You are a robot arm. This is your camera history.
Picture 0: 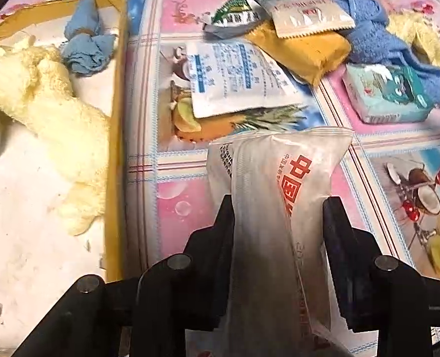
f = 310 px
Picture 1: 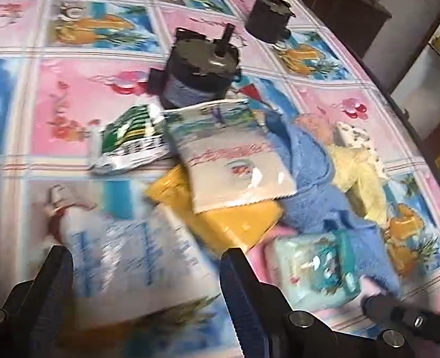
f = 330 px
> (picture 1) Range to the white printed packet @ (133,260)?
I'd say 0.169 metres.
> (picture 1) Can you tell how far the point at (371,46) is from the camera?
The camera is 1.586 metres from the point at (371,46).
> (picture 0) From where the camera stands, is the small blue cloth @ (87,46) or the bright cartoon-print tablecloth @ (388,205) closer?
The bright cartoon-print tablecloth sits closer.
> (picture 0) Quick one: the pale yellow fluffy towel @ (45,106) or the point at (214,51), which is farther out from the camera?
Farther: the point at (214,51)
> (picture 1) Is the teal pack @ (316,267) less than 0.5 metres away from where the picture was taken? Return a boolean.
True
